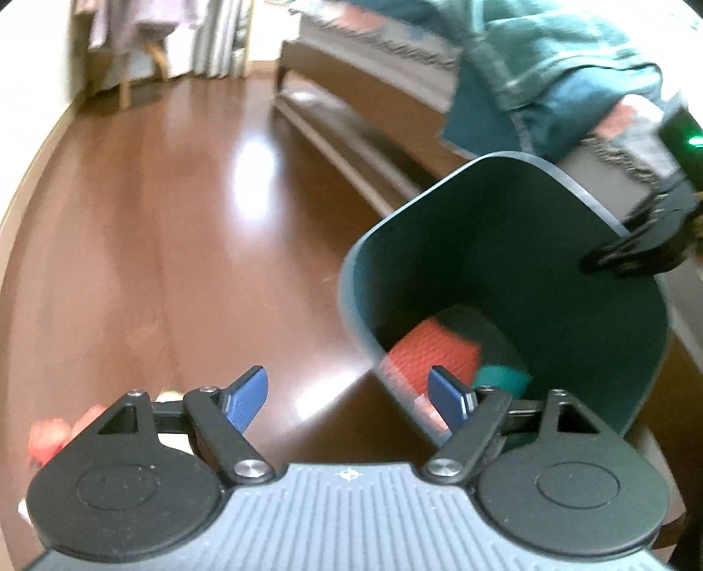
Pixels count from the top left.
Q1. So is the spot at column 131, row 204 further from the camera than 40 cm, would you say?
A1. yes

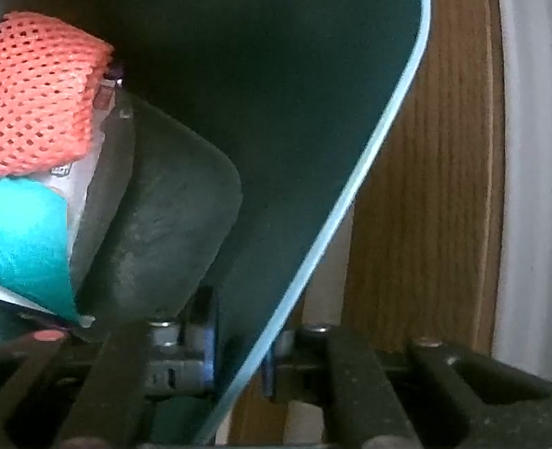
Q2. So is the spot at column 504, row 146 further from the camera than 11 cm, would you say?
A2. yes

